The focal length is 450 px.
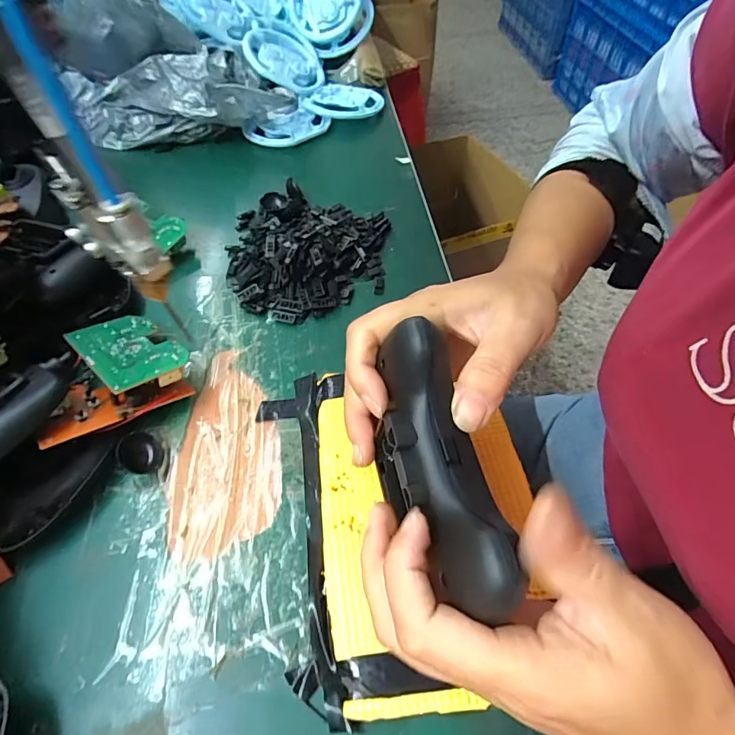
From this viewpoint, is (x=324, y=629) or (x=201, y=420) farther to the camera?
(x=201, y=420)

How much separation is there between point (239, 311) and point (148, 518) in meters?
0.17

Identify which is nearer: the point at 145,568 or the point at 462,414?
the point at 462,414

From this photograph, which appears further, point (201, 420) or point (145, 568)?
point (201, 420)

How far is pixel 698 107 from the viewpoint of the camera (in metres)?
0.25

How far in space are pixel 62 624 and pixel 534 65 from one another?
9.307 feet

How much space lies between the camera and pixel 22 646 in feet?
0.78

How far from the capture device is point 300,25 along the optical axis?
62.9cm

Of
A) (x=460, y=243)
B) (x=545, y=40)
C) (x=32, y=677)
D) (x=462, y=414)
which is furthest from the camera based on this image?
(x=545, y=40)

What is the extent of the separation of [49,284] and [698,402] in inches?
16.66

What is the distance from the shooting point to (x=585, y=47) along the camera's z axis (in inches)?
81.68

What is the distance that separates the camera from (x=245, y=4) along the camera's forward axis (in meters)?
0.59

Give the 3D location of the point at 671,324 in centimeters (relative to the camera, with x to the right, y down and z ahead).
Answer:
(14.1, -2.0, 20.9)

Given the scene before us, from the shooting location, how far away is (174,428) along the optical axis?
0.31 metres

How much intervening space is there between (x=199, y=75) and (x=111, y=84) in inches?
5.10

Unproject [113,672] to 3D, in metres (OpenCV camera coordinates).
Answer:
(-0.129, 0.155, 0.229)

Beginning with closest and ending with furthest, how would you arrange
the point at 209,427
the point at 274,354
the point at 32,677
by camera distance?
the point at 32,677 → the point at 209,427 → the point at 274,354

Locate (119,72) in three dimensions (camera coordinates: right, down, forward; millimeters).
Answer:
(-294, -350, 536)

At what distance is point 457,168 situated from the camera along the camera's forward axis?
114.4cm

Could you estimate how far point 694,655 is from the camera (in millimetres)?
140

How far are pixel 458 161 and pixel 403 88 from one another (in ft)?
1.10

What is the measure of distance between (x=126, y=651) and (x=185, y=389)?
0.15 meters

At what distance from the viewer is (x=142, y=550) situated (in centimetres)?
26.5
